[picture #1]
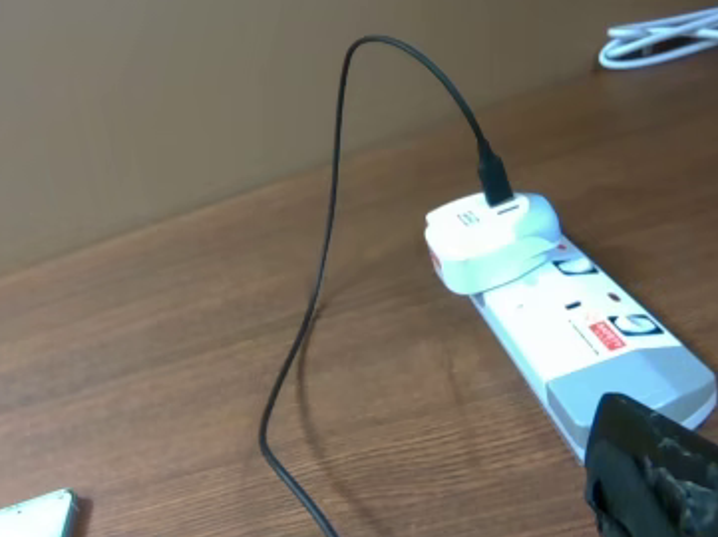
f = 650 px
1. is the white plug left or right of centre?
Right
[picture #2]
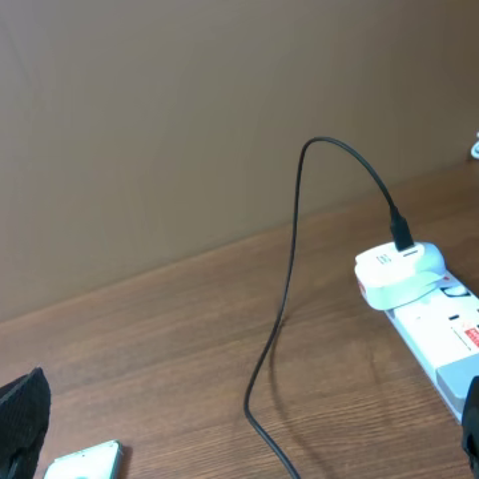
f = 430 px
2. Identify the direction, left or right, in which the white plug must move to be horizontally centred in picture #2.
Left
